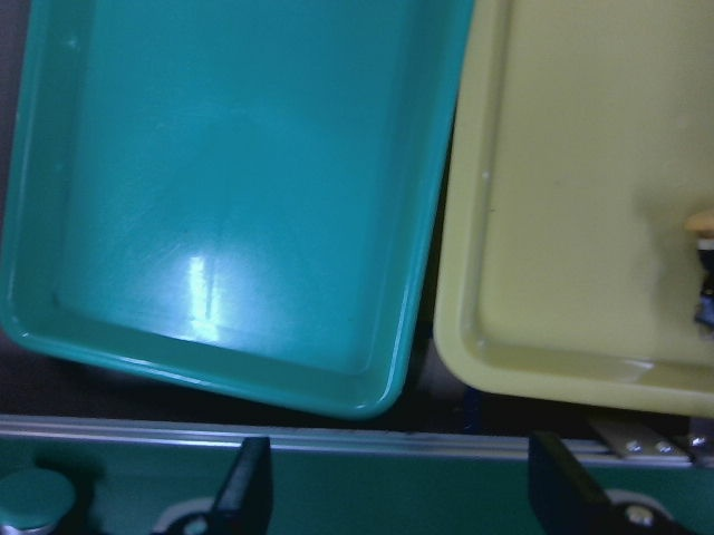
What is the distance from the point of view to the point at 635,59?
29.5cm

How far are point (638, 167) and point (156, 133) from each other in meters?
0.29

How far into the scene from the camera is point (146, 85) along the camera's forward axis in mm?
318

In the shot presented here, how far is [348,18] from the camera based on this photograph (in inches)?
12.05

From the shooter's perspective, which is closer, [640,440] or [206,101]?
[640,440]

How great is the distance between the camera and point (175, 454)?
0.26 m

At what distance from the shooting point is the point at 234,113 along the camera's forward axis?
31.5 centimetres

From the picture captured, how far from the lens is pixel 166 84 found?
0.32m

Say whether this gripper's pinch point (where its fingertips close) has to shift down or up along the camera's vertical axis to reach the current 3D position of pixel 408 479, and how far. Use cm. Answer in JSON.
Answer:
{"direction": "down", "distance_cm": 4.7}

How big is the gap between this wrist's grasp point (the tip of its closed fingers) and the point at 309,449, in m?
0.11

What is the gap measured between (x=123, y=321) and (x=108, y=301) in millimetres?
16

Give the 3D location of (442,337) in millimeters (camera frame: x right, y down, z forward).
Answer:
(46, 39, 290)

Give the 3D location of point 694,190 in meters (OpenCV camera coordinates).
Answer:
(0.193, -0.045, 0.298)

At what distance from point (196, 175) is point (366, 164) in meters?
0.10

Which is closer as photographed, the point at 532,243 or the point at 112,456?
the point at 112,456

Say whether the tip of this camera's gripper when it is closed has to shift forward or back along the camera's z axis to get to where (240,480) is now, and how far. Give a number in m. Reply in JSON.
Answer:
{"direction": "back", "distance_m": 0.036}

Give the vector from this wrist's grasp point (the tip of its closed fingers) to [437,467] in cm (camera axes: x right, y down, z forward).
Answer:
(2.7, 4.1, 9.5)

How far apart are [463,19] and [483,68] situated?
28 millimetres

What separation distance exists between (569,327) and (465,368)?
2.83 inches

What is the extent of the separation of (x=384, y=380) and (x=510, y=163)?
14.6 centimetres

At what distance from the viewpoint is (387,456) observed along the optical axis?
0.841ft

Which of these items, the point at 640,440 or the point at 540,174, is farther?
the point at 540,174

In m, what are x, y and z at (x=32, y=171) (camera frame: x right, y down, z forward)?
(-0.195, -0.058, 0.309)

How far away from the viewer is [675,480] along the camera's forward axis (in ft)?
0.81

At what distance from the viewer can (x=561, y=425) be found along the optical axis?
31.3 cm
